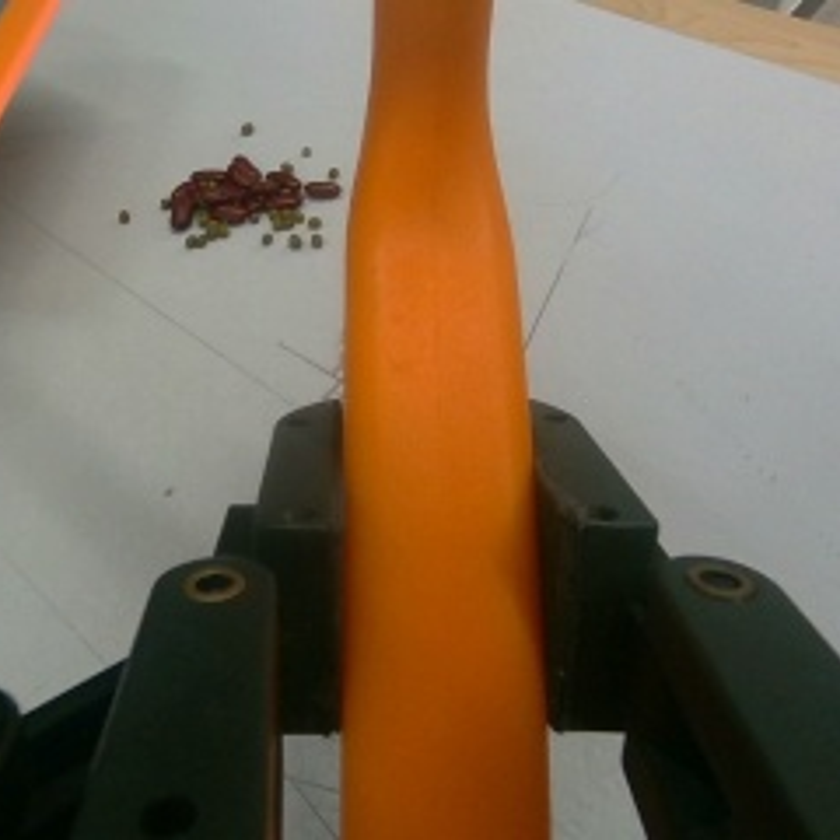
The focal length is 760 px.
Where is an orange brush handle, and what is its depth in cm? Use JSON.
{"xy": [442, 652], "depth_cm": 7.9}
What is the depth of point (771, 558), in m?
0.207
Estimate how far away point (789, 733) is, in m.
0.052
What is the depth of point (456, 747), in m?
0.076
